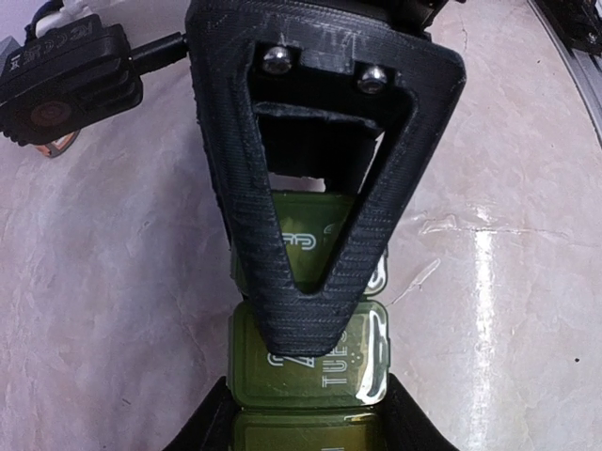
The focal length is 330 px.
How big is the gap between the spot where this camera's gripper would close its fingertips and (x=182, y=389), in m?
0.091

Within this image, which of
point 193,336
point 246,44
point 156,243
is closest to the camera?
point 246,44

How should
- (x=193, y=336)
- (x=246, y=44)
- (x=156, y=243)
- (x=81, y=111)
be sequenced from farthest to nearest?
(x=156, y=243)
(x=193, y=336)
(x=81, y=111)
(x=246, y=44)

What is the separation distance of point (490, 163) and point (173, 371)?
216mm

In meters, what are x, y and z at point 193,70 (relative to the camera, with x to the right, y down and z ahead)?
(-0.024, -0.035, 0.066)

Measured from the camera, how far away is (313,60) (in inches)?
2.57

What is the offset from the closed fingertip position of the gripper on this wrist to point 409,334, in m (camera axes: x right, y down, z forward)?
(0.050, 0.001, 0.054)

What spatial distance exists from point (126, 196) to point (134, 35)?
0.140 metres

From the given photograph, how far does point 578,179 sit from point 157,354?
27.8 centimetres

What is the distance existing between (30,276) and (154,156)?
0.449 feet

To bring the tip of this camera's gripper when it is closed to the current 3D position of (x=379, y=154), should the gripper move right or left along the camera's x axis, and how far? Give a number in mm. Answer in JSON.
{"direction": "right", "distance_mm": 17}

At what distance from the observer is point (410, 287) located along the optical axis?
0.157 m

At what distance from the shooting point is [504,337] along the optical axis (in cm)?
13.9

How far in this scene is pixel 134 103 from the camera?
0.101m

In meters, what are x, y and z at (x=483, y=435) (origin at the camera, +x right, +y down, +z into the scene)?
(0.087, 0.101, 0.121)

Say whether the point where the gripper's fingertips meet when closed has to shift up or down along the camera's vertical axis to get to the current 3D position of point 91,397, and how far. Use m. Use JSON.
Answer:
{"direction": "down", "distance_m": 0.052}

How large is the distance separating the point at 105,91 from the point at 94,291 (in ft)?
0.471

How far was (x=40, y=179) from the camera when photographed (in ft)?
0.752

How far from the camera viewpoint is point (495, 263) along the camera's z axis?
15.4 cm

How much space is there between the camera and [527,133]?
0.182 m

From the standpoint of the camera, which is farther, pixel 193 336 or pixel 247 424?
pixel 193 336

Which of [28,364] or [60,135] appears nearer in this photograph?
[60,135]

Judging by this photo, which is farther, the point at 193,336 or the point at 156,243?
the point at 156,243

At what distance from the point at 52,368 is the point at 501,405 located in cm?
26.5

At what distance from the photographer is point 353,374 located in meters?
0.076

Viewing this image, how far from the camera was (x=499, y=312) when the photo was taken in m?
0.144

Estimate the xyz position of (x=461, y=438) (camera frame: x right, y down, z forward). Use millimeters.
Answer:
(76, 101, 123)
